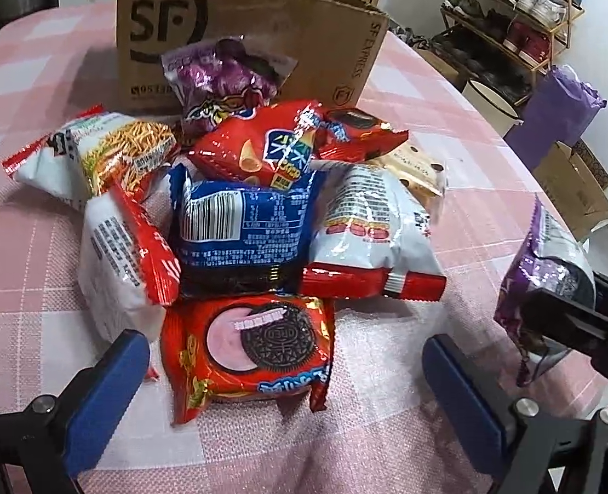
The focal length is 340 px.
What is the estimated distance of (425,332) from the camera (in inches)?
8.13

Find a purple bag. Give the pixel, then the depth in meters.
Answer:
[223,81], 0.216 meters

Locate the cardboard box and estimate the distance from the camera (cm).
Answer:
(250, 21), 21.5 cm

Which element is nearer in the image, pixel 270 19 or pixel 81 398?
pixel 81 398

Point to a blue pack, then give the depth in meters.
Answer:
[245,223], 0.146 meters

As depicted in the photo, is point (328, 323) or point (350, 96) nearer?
point (328, 323)

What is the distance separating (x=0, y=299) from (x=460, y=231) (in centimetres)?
34.5

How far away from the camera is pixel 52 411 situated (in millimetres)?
59

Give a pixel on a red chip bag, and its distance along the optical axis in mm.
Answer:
[267, 147], 172 mm

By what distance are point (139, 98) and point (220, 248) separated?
7.32 inches

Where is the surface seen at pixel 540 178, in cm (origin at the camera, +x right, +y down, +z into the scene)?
(113.6, -32.4, 133.1)

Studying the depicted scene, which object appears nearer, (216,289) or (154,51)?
(216,289)

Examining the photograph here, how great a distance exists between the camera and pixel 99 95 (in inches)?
10.61

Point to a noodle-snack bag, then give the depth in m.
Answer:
(102, 158), 0.158 m

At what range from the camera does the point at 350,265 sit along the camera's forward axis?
168mm

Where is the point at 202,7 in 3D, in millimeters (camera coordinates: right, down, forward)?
(-70, -171, 194)

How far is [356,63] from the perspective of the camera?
0.271 m

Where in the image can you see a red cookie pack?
(247, 349)

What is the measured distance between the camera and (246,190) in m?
0.147

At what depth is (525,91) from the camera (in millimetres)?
1490

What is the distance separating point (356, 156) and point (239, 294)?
136 millimetres

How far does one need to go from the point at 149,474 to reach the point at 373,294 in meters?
0.145

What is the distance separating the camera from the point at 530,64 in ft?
4.337
